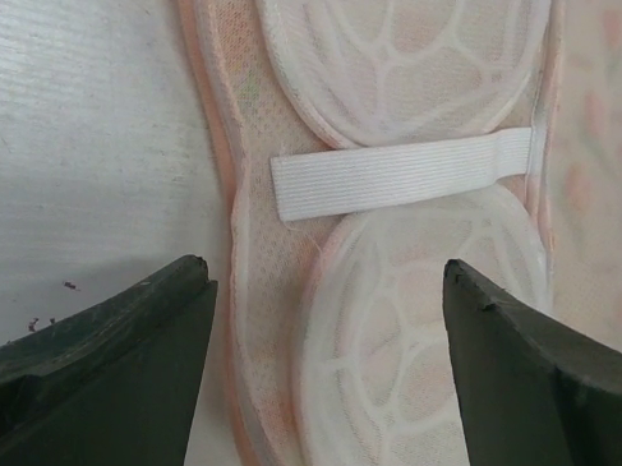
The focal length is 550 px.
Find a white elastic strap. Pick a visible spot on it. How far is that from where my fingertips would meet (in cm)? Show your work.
Where the fingertips would meet: at (323, 269), depth ≈ 14.9 cm
White elastic strap: at (332, 183), depth ≈ 19.9 cm
Forward = object depth - fingertip depth = 19.9 - 14.9 = 5.0 cm
Right of the fingertips ≈ 0.1 cm
Down from the fingertips ≈ -2.5 cm
Distance = √(forward² + right² + down²) = √(5.0² + 0.1² + (-2.5)²) = 5.6 cm
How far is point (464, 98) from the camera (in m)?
0.231
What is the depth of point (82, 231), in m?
0.164
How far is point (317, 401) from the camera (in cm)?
19.6
